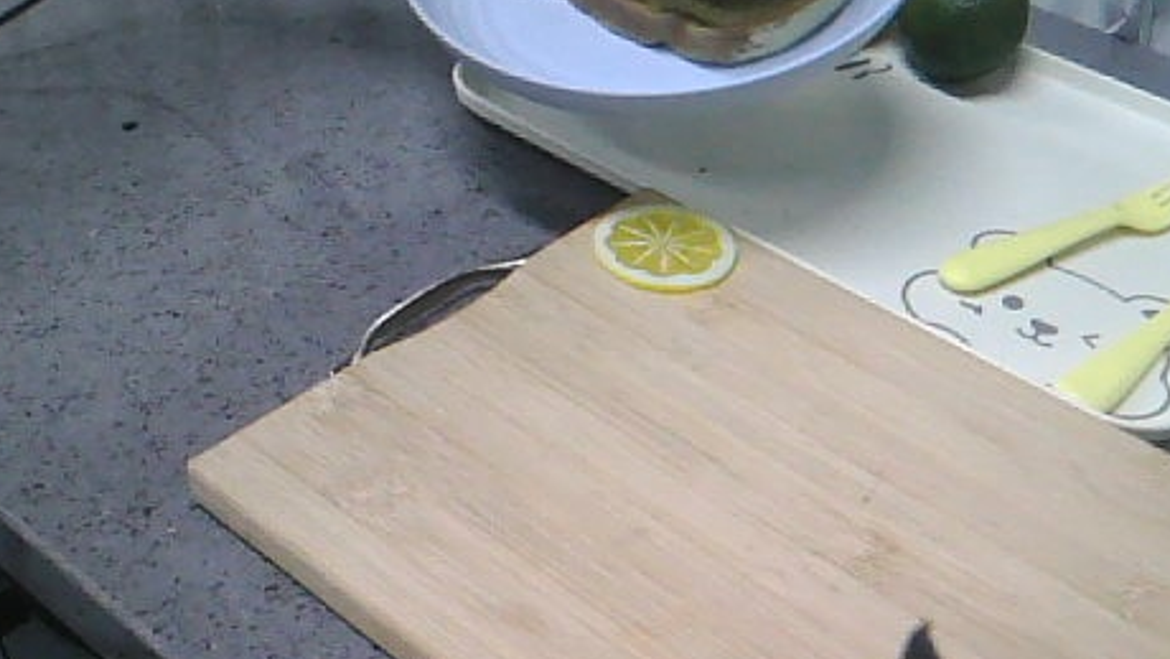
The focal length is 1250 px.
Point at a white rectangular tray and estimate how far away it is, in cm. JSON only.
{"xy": [868, 169], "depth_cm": 59.6}
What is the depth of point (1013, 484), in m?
0.427
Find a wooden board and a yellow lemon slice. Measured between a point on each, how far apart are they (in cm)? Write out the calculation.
Wooden board: pixel (654, 525), depth ≈ 39.7 cm
Yellow lemon slice: pixel (660, 245), depth ≈ 50.1 cm
Offset in the image plane ≈ 10.5 cm
Depth offset = 50.1 - 39.7 = 10.4 cm
Total distance = √(offset in the image plane² + depth offset²) = √(10.5² + 10.4²) = 14.8 cm
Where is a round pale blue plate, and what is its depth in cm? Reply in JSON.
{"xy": [530, 39], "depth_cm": 51.5}
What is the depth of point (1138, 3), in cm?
72.5
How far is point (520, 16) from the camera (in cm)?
52.3
